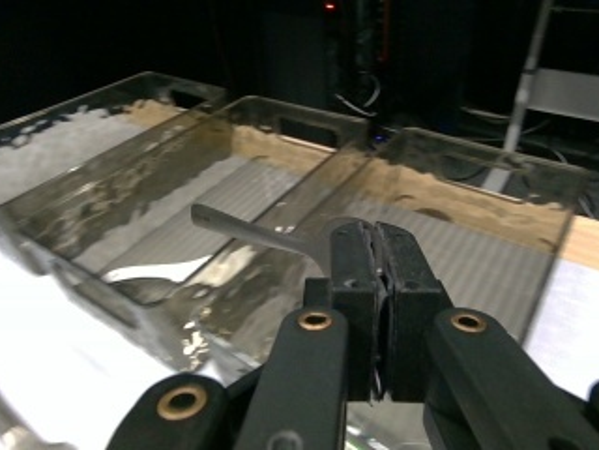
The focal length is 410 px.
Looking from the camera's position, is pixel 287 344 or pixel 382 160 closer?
pixel 287 344

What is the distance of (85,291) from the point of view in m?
0.30

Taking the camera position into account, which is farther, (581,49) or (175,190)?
(581,49)

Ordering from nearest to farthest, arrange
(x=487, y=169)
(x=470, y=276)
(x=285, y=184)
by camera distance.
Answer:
(x=470, y=276)
(x=487, y=169)
(x=285, y=184)

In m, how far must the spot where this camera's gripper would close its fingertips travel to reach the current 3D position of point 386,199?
0.29

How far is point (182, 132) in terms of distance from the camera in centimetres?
44.1

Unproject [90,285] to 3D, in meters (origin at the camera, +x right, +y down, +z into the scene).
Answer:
(-0.133, 0.039, 0.268)

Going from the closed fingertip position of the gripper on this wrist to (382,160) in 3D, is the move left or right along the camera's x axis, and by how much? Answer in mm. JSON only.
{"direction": "right", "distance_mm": 57}

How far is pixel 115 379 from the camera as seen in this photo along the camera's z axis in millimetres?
285

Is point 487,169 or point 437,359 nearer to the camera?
point 437,359

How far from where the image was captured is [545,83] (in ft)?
4.84

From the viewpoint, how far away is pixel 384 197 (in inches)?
15.13

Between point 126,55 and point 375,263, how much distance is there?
1.19m

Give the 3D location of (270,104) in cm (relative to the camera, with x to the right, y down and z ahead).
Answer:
(-3.1, -13.2, 44.9)

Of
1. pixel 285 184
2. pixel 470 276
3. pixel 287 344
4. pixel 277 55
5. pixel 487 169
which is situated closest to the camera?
pixel 287 344

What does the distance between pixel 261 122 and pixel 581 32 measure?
150.8cm

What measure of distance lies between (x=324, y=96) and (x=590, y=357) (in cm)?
127.0

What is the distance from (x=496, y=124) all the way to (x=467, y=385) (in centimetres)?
203.8

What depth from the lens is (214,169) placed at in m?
0.48

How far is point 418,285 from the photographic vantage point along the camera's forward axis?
75 millimetres

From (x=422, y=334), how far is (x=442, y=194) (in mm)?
332

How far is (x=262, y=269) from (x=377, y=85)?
1.52m

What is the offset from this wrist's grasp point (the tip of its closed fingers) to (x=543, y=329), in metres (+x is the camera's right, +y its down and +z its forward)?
(0.155, 0.067, 0.163)

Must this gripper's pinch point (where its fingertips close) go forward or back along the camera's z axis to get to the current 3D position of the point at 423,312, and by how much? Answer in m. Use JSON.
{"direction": "back", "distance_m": 0.037}

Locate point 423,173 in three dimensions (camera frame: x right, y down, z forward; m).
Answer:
(0.119, -0.049, 0.383)

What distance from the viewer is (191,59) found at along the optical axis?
1.26 m

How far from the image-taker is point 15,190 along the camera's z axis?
0.47 m
